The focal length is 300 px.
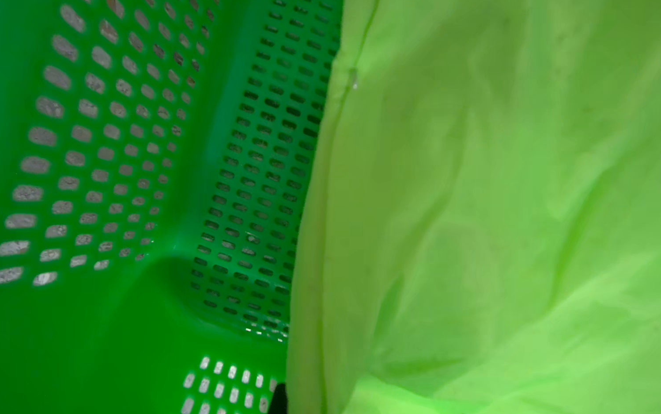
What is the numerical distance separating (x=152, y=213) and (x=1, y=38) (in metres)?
0.08

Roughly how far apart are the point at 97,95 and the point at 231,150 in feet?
0.24

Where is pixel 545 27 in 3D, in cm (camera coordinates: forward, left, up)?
(10.3, -6.6, 5.2)

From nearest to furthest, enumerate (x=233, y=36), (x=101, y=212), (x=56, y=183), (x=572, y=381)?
1. (x=56, y=183)
2. (x=101, y=212)
3. (x=572, y=381)
4. (x=233, y=36)

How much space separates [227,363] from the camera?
0.512 feet

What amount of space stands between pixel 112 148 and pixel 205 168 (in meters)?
0.06

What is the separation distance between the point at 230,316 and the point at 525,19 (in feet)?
0.57

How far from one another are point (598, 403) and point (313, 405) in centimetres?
12.0

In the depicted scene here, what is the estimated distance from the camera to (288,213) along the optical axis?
16.6 centimetres

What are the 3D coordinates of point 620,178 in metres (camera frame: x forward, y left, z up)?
(0.103, -0.089, 0.008)

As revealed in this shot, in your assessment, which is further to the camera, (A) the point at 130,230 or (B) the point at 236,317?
(B) the point at 236,317

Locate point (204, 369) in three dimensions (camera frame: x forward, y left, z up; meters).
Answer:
(0.147, 0.067, -0.080)

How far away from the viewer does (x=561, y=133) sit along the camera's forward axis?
10.4cm

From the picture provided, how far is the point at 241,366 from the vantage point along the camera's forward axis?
0.16 meters

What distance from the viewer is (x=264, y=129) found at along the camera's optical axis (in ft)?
0.53

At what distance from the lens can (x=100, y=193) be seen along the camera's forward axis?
0.10 meters

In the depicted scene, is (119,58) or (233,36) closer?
(119,58)

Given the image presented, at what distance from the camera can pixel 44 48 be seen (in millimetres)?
68

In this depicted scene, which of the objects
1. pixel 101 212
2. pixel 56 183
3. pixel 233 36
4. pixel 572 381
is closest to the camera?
pixel 56 183

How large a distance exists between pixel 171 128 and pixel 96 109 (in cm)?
4.1

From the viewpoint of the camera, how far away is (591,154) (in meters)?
0.10

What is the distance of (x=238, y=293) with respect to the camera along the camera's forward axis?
0.533ft
